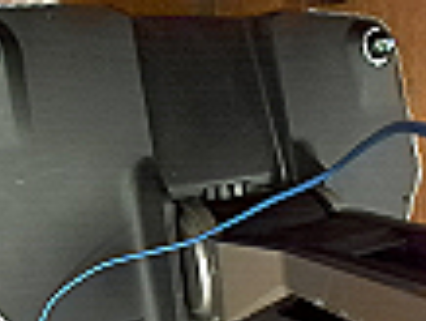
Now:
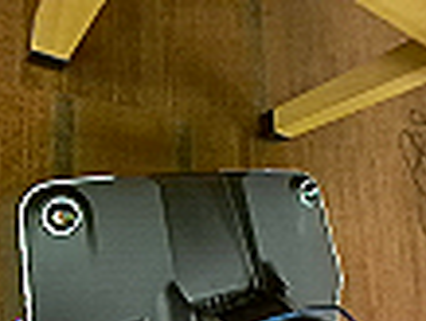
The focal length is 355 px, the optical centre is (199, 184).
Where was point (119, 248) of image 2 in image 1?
[62, 105]
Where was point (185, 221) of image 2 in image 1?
[178, 79]
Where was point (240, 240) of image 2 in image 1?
[263, 112]
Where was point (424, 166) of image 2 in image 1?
out of view
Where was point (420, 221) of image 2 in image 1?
out of view
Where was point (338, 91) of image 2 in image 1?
out of view
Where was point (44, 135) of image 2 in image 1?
out of view
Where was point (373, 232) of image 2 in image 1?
out of view
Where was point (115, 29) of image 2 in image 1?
out of view
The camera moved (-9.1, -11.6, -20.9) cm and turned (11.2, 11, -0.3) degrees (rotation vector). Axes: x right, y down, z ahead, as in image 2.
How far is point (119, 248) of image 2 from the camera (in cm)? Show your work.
Match in image 1: (62, 105)
Lens distortion: small
Corrected for the turn = (62, 105) rotated by (-11.2, -11, 0.3) degrees = (-19, 171)
Disparity in x = -19 - 119 = -138 px
Pixels from centre = -19 - 199 = -218 px
Depth = (focal length * move right - pixels from centre * move ahead) / disparity = (355 * (-9.1) - (-218) * (-20.9)) / (-138) = (-3230.5 - 4556.2) / (-138) = -7786.7 / (-138) = 56.4 cm
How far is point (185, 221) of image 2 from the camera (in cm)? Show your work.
Match in image 1: (178, 79)
Lens distortion: small
Corrected for the turn = (178, 79) rotated by (-11.2, -11, 0.3) degrees = (110, 149)
Disparity in x = 110 - 185 = -75 px
Pixels from centre = 110 - 199 = -89 px
Depth = (focal length * move right - pixels from centre * move ahead) / disparity = (355 * (-9.1) - (-89) * (-20.9)) / (-75) = (-3230.5 - 1860.1) / (-75) = -5090.6 / (-75) = 67.9 cm
